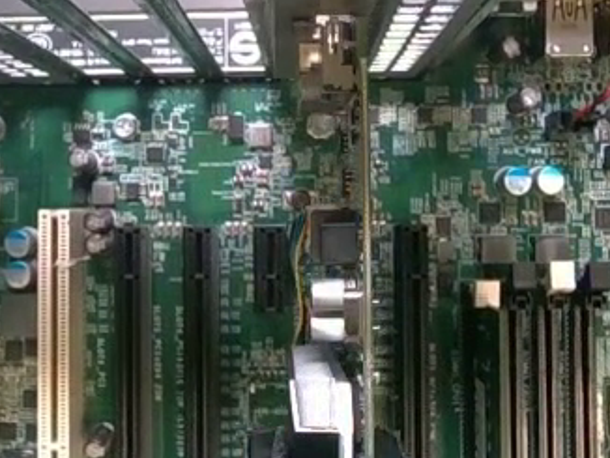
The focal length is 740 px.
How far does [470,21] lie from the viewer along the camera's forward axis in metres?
0.154

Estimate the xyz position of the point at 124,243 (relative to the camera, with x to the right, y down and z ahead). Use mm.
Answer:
(-53, 4, 212)

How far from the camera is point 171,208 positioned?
0.723 feet

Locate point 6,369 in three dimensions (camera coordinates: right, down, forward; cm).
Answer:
(-9.0, 4.2, 22.0)

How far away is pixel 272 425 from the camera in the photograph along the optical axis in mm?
222

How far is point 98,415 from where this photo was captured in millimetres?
221

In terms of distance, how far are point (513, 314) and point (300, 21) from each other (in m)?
0.110

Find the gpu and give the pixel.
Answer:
(330,283)

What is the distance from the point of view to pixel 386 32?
0.156 meters

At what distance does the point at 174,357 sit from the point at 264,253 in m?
0.042

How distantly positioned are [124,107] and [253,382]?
0.091 meters

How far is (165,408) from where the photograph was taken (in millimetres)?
221

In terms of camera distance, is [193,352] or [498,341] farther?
[193,352]

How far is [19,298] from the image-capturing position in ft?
0.709

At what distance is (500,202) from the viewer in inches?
8.67

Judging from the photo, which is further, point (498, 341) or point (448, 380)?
point (448, 380)

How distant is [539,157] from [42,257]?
5.79 inches

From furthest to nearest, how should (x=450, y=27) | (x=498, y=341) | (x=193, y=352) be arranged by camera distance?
(x=193, y=352), (x=498, y=341), (x=450, y=27)
